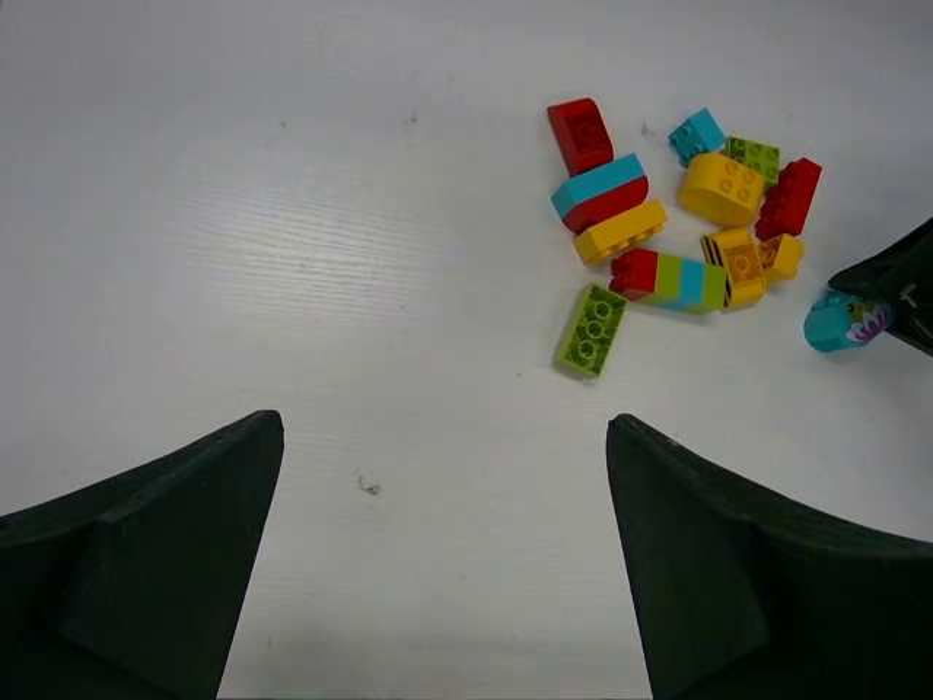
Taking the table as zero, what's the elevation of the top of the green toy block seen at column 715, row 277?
3.1 centimeters
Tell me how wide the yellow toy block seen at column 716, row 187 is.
5.9 centimeters
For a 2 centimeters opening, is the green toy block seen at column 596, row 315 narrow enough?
no
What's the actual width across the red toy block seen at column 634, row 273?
3.2 centimeters
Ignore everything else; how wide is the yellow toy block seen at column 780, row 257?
3.1 centimeters
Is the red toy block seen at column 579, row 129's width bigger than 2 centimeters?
yes
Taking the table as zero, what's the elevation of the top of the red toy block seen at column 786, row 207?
3.1 centimeters
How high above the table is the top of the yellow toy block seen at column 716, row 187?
4.0 centimeters
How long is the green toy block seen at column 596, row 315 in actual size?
6.4 centimeters
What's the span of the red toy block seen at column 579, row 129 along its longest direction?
5.4 centimeters
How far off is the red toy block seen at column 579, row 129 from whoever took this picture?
43.0 centimeters
